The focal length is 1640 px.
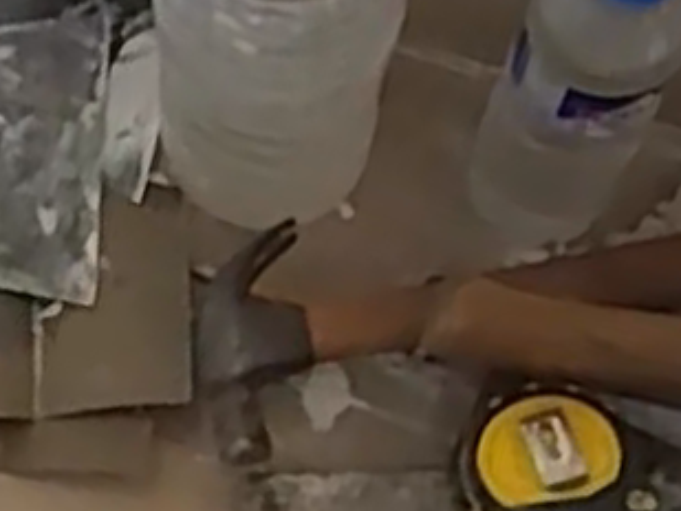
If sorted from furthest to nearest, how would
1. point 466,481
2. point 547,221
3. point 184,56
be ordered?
point 547,221, point 466,481, point 184,56

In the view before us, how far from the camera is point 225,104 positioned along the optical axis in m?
0.635

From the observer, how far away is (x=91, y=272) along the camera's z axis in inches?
28.93

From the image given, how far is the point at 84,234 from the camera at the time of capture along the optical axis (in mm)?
743

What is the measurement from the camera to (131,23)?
0.789 meters

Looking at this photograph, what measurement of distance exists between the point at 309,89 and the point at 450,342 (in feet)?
0.402

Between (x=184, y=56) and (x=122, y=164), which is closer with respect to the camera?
(x=184, y=56)

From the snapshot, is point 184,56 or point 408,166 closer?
point 184,56

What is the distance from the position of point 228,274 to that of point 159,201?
0.205 ft

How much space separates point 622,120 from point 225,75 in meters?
0.153

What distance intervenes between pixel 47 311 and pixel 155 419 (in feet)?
0.230

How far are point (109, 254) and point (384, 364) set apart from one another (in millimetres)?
136

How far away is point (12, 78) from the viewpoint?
0.776 metres

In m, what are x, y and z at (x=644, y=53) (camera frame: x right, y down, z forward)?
(0.109, -0.073, 0.600)

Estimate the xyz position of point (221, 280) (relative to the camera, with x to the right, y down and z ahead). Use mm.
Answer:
(-52, 11, 720)

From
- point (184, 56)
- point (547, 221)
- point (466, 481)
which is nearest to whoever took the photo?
point (184, 56)

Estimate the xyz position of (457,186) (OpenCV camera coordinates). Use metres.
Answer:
(0.054, -0.033, 0.772)

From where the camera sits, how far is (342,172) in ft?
2.395

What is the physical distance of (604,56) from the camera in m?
0.602

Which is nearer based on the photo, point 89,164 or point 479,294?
point 479,294

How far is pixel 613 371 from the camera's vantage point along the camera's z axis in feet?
2.177

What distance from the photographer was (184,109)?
2.178 feet

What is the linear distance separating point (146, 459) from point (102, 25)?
21.5cm
